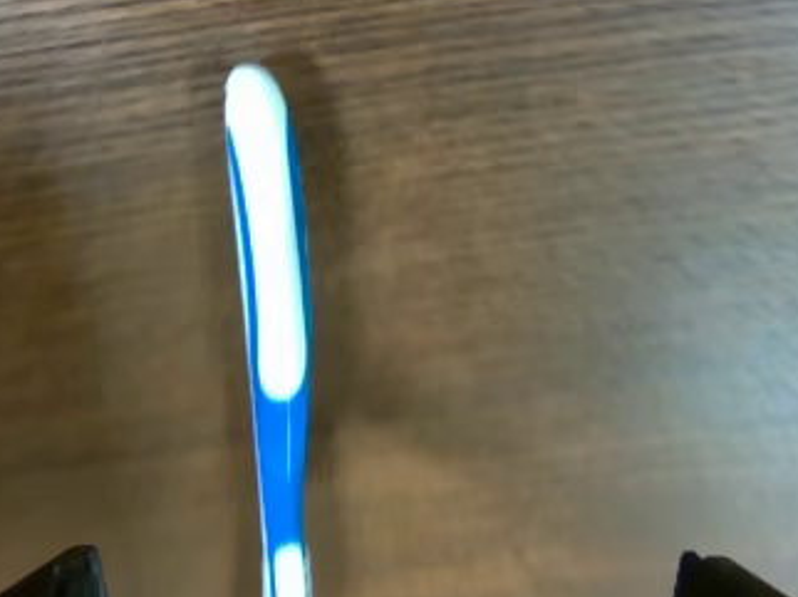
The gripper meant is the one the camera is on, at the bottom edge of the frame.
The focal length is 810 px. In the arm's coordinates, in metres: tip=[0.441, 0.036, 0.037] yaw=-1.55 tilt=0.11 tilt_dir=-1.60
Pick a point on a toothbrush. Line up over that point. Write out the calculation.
Toothbrush: pixel (261, 144)
Spot straight below the gripper: (382, 384)
Offset right in the picture ≈ -0.016 m
Offset up in the picture ≈ 0.044 m
Picture right, in the arm's axes = (cos(yaw), sin(yaw)) = (cos(-1.55), sin(-1.55)) = (0.021, -1.000)
Picture up, in the arm's axes = (-sin(yaw), cos(yaw)) = (1.000, 0.021)
Move = offset right × picture right + offset up × picture up = -0.016 × (0.021, -1.000) + 0.044 × (1.000, 0.021) = (0.044, 0.017) m
Goal = tip + move = (0.441, 0.036) + (0.044, 0.017) = (0.485, 0.053) m
Distance to move = √(0.044² + 0.017²) = 0.047 m
Lined up before moving (within 0.02 m)? 0.047 ≥ 0.02, so no
